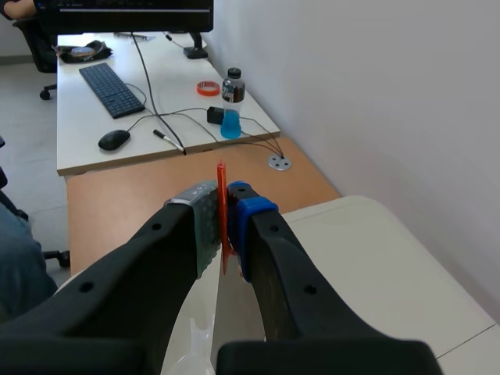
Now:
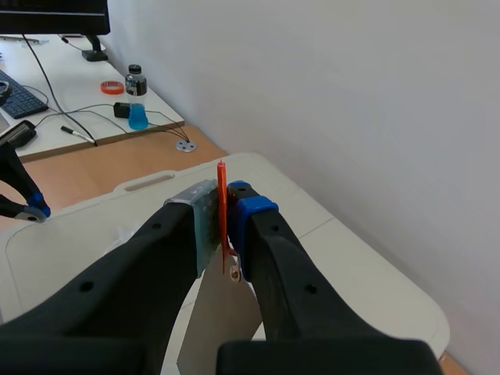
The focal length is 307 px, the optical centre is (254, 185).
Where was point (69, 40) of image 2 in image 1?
[172, 37]
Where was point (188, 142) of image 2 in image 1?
[282, 158]
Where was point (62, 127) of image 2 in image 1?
[154, 131]
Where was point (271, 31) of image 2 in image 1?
[416, 35]
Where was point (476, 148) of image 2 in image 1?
out of view
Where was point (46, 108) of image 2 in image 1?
[143, 108]
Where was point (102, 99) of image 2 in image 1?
[197, 102]
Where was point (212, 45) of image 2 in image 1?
[326, 49]
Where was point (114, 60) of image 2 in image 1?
[213, 58]
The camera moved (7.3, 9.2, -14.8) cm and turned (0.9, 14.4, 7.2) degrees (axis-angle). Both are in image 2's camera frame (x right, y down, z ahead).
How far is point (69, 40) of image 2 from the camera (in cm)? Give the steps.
Same point in image 1: (172, 37)
Lens distortion: small
With the camera's turn undone = (172, 37) rotated by (-0.9, -14.4, -7.2) degrees = (62, 44)
Disparity in x = 62 - 69 = -7 px, too small to triangulate
Depth ≈ 159.8 cm
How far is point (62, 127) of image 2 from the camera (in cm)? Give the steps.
Same point in image 1: (154, 131)
Lens distortion: small
With the camera's turn undone = (154, 131) rotated by (-0.9, -14.4, -7.2) degrees = (53, 149)
Disparity in y = 149 - 127 = 22 px
Pixels from centre = 149 - 185 = -36 px
Depth = (focal length × move down - pixels from centre × move ahead) / disparity = (307 × 9.2 - (-36) × (-14.8)) / 22 = (2824.4 - 532.8) / 22 = 2291.6 / 22 = 104.2 cm
